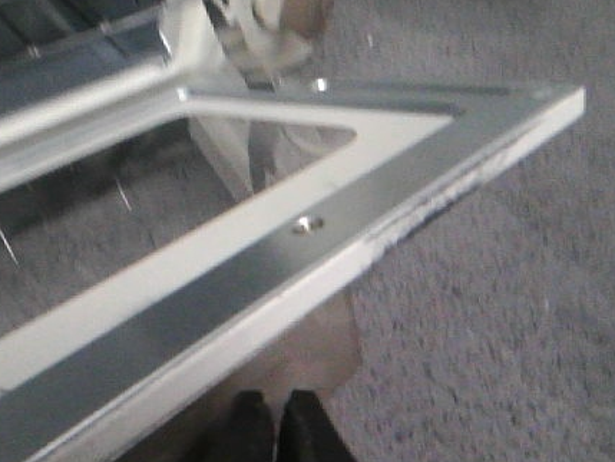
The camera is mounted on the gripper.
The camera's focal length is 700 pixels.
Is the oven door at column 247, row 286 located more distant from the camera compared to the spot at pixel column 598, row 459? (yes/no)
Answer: no
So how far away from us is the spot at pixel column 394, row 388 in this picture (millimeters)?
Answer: approximately 254 mm
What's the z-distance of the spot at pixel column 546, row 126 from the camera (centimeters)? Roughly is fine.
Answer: approximately 14 cm
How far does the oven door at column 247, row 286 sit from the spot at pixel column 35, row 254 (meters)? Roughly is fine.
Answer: approximately 0.17 m
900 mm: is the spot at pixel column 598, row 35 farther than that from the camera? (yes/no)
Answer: no
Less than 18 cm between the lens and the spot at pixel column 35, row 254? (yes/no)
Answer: no
